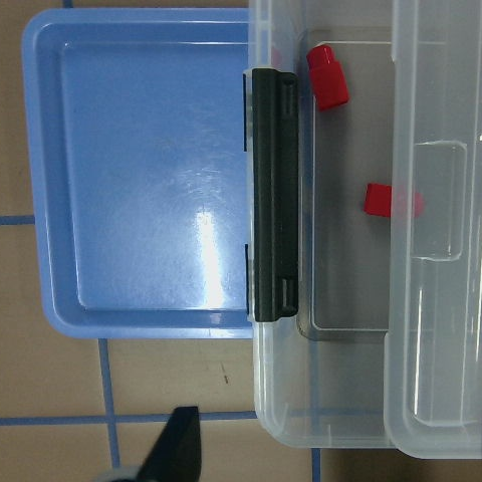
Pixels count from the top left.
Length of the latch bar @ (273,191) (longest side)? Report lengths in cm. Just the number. 17.7
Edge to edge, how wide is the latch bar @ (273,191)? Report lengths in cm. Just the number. 3.2
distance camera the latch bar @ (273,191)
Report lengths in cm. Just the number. 33.0
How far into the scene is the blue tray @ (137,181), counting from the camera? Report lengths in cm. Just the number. 49.7
